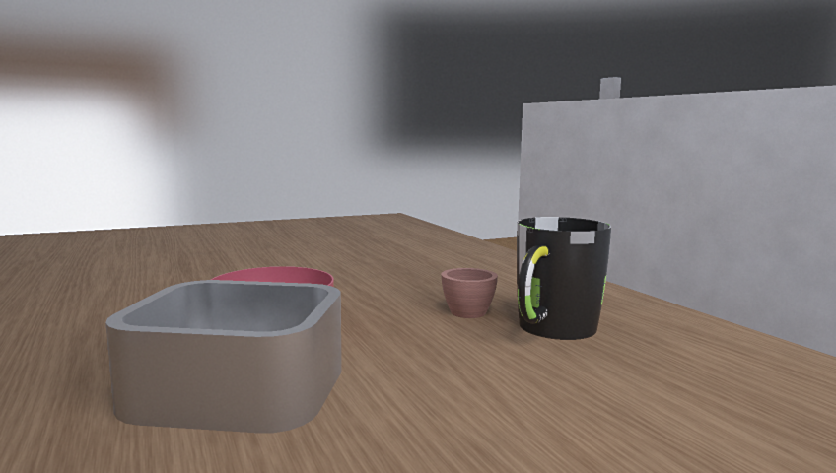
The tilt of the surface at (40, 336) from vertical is 90 deg.
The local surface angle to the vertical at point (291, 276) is 5 deg.
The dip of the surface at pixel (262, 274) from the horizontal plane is 87 deg.
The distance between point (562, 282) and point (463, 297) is 94 mm.
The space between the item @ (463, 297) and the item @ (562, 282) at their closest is 21 mm.
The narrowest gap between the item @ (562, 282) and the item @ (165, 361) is 136 mm.
